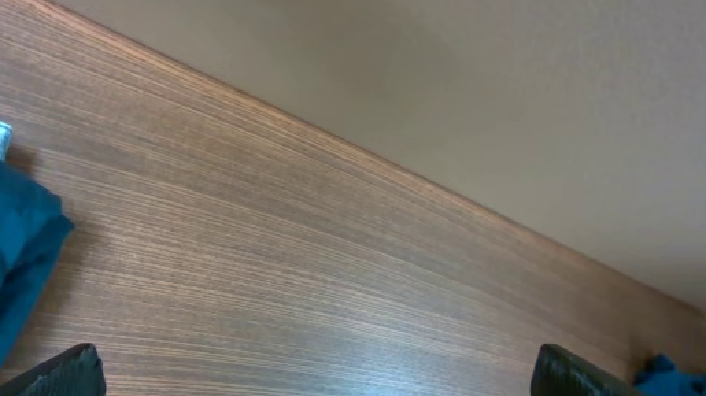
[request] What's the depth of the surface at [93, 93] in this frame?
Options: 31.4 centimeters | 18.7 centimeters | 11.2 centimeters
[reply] 31.4 centimeters
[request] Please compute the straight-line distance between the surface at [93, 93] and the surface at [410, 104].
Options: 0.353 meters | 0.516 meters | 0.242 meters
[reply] 0.242 meters
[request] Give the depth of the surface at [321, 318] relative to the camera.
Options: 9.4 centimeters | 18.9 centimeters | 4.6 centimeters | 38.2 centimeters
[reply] 38.2 centimeters
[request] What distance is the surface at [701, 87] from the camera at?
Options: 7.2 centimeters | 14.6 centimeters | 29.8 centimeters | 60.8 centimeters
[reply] 29.8 centimeters
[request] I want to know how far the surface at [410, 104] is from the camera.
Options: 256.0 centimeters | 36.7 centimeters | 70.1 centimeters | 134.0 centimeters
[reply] 36.7 centimeters
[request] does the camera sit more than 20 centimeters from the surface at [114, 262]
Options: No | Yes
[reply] Yes
